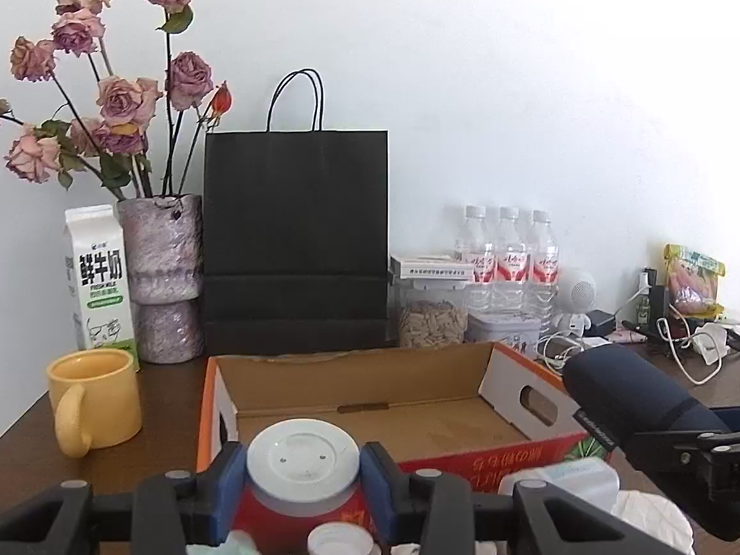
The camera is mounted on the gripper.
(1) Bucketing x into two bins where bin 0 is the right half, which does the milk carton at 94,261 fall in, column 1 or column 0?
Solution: column 1
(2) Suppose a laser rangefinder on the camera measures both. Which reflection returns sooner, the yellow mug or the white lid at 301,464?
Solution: the white lid
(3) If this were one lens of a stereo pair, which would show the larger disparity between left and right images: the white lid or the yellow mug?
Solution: the white lid
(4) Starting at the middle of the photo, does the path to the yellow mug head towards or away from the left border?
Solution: towards
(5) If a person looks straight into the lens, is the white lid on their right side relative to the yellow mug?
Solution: no
